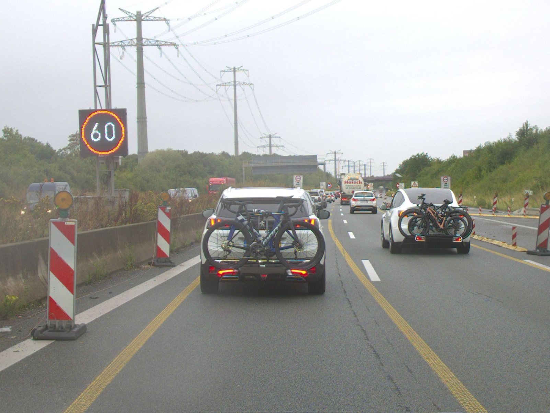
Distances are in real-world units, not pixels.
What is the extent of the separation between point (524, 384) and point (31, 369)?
13.4 feet

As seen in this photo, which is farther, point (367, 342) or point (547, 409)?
point (367, 342)

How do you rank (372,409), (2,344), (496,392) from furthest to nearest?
(2,344), (496,392), (372,409)

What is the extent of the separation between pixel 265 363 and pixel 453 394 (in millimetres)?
2169

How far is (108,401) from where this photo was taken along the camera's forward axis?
27.9 feet

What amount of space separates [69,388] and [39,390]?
0.24 metres

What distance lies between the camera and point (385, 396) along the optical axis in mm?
8777

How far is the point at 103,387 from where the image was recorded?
9.06 meters

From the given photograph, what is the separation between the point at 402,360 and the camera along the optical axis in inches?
423

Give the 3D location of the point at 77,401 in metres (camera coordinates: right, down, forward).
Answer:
(-1.42, 1.39, 8.51)

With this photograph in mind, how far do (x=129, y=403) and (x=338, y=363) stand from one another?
2.56 m

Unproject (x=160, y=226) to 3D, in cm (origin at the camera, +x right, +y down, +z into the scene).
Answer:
(-256, 46, 2632)

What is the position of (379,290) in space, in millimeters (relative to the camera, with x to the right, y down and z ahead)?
(1610, 1282, 18082)

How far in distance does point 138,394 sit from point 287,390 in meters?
1.17

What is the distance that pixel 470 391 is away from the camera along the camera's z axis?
902cm

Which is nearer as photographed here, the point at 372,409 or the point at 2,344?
the point at 372,409

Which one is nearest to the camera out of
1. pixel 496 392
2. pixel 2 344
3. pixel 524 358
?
pixel 496 392

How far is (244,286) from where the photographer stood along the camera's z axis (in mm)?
15598

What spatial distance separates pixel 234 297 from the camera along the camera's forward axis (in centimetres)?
1618

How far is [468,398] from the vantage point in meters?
8.70

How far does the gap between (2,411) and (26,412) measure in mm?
165

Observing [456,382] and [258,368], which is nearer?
[456,382]

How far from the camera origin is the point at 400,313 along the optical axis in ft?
48.3
